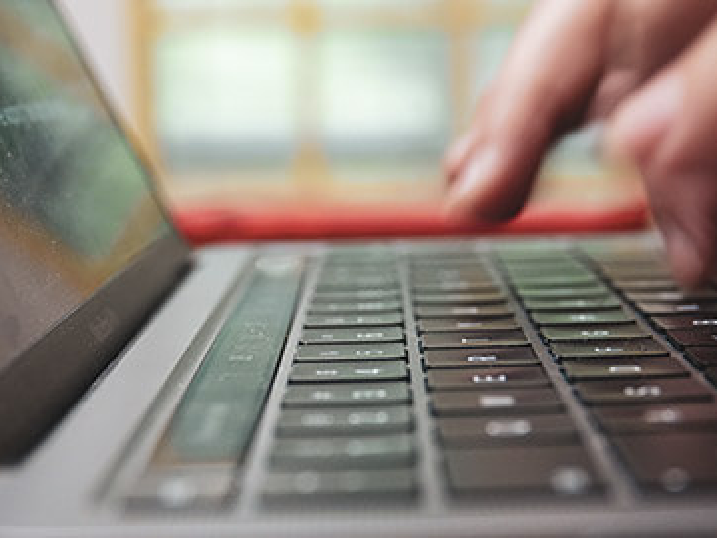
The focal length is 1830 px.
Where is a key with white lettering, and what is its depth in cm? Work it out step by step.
Location: (494, 401)
Edges: (433, 403), (560, 401)
Span in pixels = sqrt((560 - 433)**2 + (403 - 401)**2) = 127 px
Physical span ~ 1.6 cm
Depth = focal length * physical span / span in pixels = 1830 * 1.6 / 127 = 23.1 cm
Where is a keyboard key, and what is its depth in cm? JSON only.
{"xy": [698, 463], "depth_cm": 19.9}
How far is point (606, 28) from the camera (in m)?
0.284
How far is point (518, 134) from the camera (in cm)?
26.8
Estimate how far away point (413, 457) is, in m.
0.205
